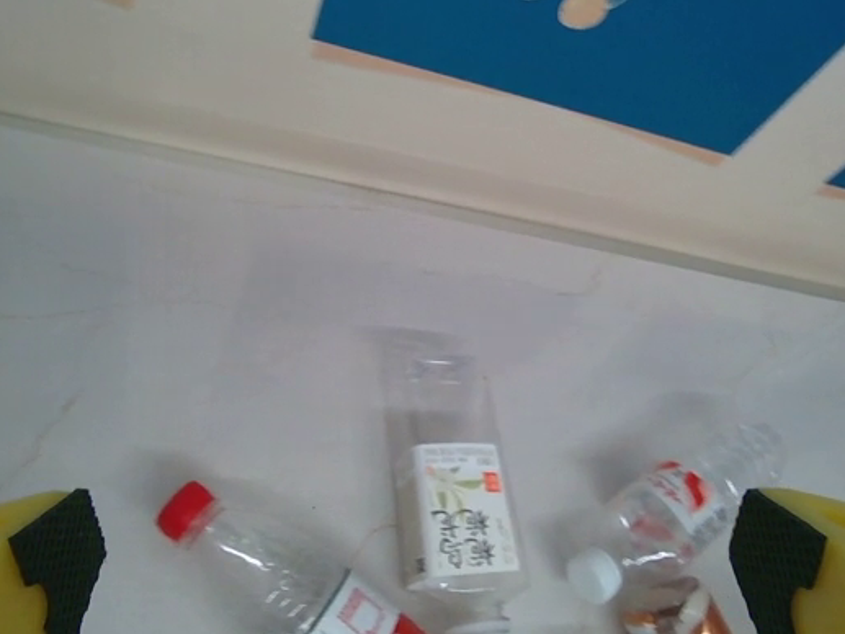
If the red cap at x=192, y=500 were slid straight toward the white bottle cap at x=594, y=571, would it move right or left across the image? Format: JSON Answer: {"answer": "right"}
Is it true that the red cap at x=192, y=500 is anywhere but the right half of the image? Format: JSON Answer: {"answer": "yes"}
